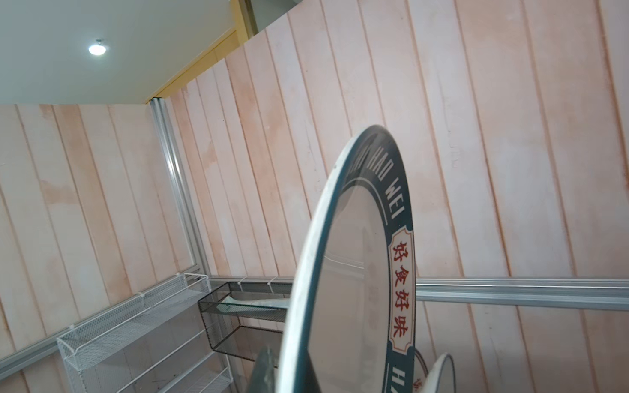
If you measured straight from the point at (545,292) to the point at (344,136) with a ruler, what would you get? 0.394 meters.
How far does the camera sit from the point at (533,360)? 0.511 meters.
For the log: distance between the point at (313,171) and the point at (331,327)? 0.541 meters.
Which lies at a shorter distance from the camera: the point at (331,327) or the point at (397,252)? The point at (331,327).
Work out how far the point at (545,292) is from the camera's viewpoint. 0.454 meters.
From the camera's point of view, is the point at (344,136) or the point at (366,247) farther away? The point at (344,136).
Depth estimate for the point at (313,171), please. 0.659 meters.
